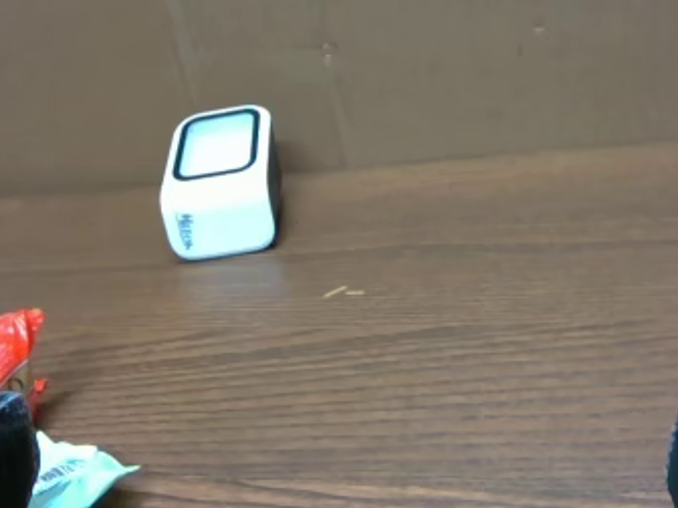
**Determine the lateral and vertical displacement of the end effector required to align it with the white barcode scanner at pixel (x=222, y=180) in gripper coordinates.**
left by 104 mm / down by 139 mm

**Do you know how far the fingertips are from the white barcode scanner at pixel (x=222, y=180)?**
443 mm

